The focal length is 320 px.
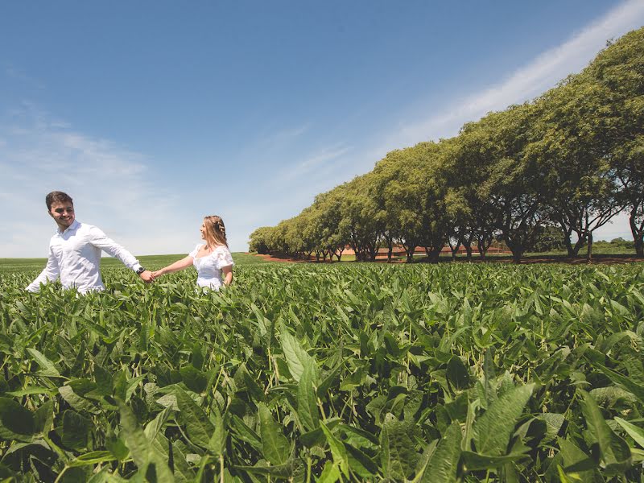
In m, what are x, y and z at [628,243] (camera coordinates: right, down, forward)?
(72.43, 0.48, 73.00)

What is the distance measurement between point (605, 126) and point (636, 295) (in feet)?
70.7

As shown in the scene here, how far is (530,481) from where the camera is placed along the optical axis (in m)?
1.03

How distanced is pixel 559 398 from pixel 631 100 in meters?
24.0

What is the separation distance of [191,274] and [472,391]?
9718 millimetres

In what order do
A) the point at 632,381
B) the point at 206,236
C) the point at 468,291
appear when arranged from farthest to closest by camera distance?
the point at 206,236 > the point at 468,291 > the point at 632,381

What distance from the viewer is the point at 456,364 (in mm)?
1140

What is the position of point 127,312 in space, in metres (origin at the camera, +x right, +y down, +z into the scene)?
(-1.68, 0.62, 2.89)

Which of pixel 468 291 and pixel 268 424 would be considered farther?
pixel 468 291

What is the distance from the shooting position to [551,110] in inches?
800

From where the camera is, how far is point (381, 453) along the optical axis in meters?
0.83

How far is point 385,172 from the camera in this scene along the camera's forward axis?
1338 inches

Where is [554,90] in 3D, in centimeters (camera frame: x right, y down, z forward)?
(1612, -1045, 2164)

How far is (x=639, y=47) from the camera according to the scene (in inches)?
684

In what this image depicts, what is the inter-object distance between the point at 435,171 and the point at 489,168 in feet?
14.9

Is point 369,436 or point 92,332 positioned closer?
point 369,436

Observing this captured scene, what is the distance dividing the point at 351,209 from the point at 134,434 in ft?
138

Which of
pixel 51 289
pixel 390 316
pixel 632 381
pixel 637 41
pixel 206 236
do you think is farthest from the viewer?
pixel 637 41

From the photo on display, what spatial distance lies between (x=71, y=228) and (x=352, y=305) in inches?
200

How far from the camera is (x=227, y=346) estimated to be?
1.74 metres

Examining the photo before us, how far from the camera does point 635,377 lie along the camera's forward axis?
1079 mm

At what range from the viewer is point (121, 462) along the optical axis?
93 centimetres

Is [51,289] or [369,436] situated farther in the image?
[51,289]
